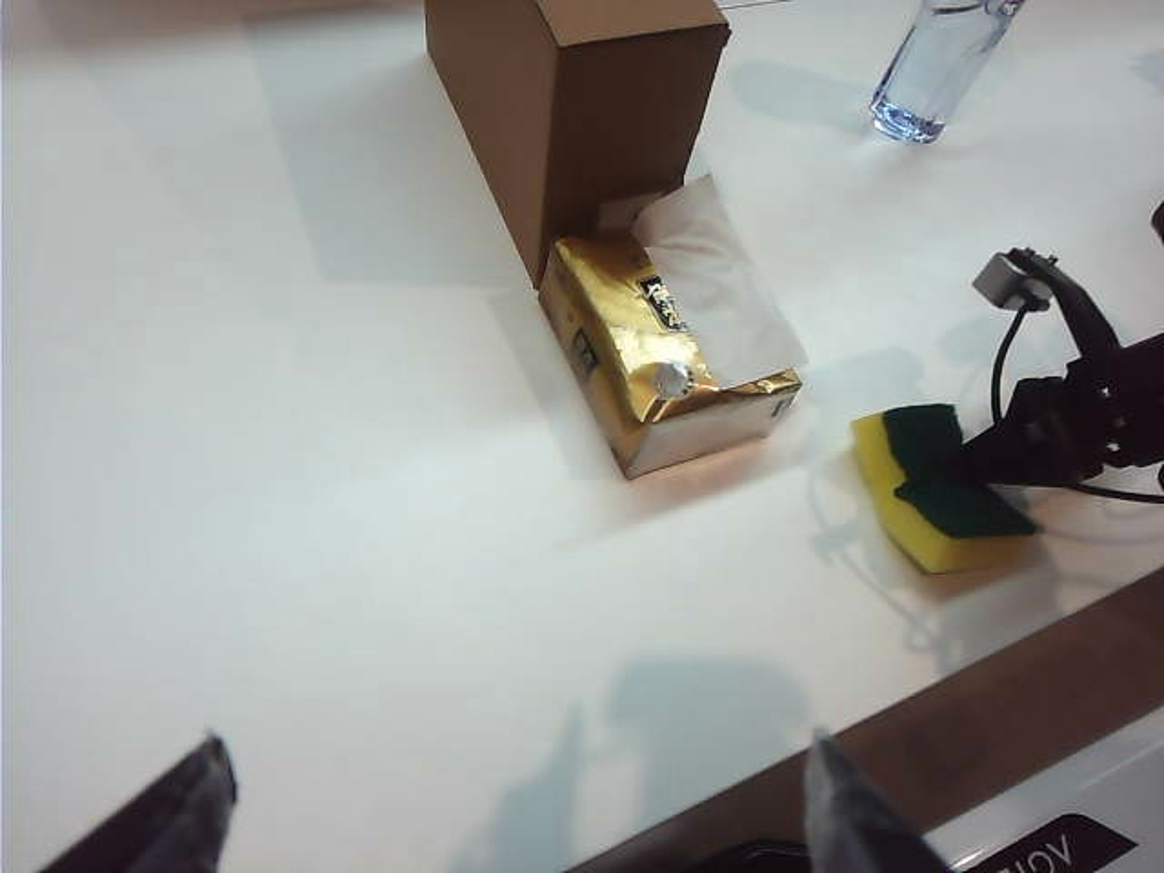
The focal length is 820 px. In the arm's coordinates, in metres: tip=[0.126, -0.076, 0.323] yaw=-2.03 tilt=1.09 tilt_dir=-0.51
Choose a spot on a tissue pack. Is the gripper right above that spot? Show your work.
Tissue pack: pixel (664, 413)
Spot straight below the gripper: below the picture
Offset right in the picture: about 0.067 m
Offset up in the picture: about 0.230 m
Picture right, in the arm's axes = (cos(yaw), sin(yaw)) = (cos(-2.03), sin(-2.03)) = (-0.443, -0.896)
Picture up, in the arm's axes = (-sin(yaw), cos(yaw)) = (0.896, -0.443)
Move = offset right * picture right + offset up * picture up = 0.067 * (-0.443, -0.896) + 0.230 * (0.896, -0.443) = (0.176, -0.162) m
Target = tip + move = (0.126, -0.076) + (0.176, -0.162) = (0.302, -0.238) m
Distance to move = sqrt(0.176^2 + (-0.162)^2) = 0.239 m
Lined up (within 0.02 m)? 0.239 >= 0.02, so no
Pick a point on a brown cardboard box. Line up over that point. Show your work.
Brown cardboard box: pixel (579, 95)
Spot straight below the gripper: below the picture
Offset right in the picture: about 0.008 m
Offset up in the picture: about 0.344 m
Picture right, in the arm's axes = (cos(yaw), sin(yaw)) = (cos(-2.03), sin(-2.03)) = (-0.443, -0.896)
Picture up, in the arm's axes = (-sin(yaw), cos(yaw)) = (0.896, -0.443)
Move = offset right * picture right + offset up * picture up = 0.008 * (-0.443, -0.896) + 0.344 * (0.896, -0.443) = (0.305, -0.160) m
Target = tip + move = (0.126, -0.076) + (0.305, -0.160) = (0.431, -0.236) m
Distance to move = sqrt(0.305^2 + (-0.160)^2) = 0.344 m
Lined up before the move (within 0.02 m)? 0.344 >= 0.02, so no
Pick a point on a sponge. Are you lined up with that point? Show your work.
Sponge: pixel (952, 526)
Spot straight below the gripper: below the picture
Offset right in the picture: about 0.235 m
Offset up in the picture: about 0.198 m
Picture right, in the arm's axes = (cos(yaw), sin(yaw)) = (cos(-2.03), sin(-2.03)) = (-0.443, -0.896)
Picture up, in the arm's axes = (-sin(yaw), cos(yaw)) = (0.896, -0.443)
Move = offset right * picture right + offset up * picture up = 0.235 * (-0.443, -0.896) + 0.198 * (0.896, -0.443) = (0.073, -0.298) m
Target = tip + move = (0.126, -0.076) + (0.073, -0.298) = (0.199, -0.374) m
Distance to move = sqrt(0.073^2 + (-0.298)^2) = 0.307 m
Lined up (within 0.02 m)? 0.307 >= 0.02, so no
